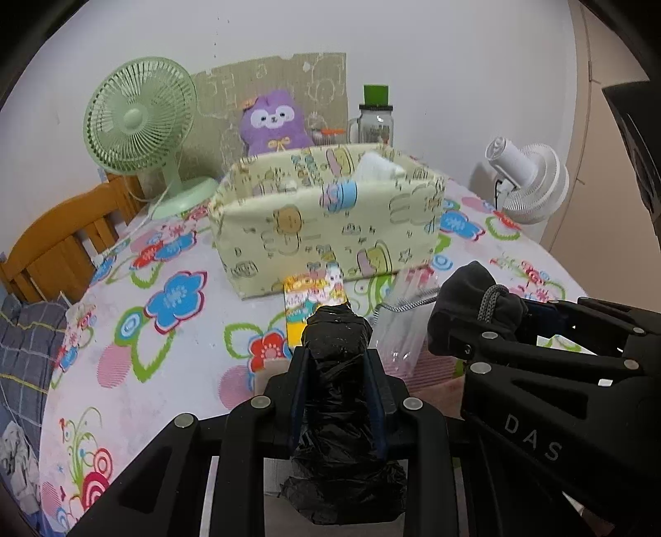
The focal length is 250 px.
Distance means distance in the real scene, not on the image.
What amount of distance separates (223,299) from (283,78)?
522mm

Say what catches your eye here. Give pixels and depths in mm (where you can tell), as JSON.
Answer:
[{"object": "white fan", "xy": [529, 178], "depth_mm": 520}, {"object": "clear plastic bag", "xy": [397, 331]}, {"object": "green fan", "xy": [139, 120]}, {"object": "open pale yellow fabric box", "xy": [331, 219], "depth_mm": 184}, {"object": "colourful packet", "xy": [314, 293], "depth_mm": 200}, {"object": "purple plush toy", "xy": [275, 122], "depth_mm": 414}]

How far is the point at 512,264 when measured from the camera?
25.0cm

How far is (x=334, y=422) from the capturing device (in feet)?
0.314

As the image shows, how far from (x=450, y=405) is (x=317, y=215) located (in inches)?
6.39

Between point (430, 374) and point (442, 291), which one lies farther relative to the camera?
point (430, 374)

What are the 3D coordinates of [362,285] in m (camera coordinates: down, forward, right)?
(-0.003, 0.239, 0.028)

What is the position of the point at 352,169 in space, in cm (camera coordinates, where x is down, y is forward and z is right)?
(-15.2, 29.7, 2.4)

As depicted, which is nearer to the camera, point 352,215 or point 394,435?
point 394,435

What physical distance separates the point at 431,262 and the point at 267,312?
175mm

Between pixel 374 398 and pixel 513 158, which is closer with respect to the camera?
pixel 374 398

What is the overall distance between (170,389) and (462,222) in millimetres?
396

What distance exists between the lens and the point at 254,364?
7.23 inches

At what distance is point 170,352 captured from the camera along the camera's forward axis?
191 millimetres

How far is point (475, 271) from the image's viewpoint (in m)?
0.124

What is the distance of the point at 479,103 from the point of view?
20.81 inches

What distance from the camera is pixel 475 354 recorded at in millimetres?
86

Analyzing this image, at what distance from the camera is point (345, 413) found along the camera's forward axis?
9.8 cm
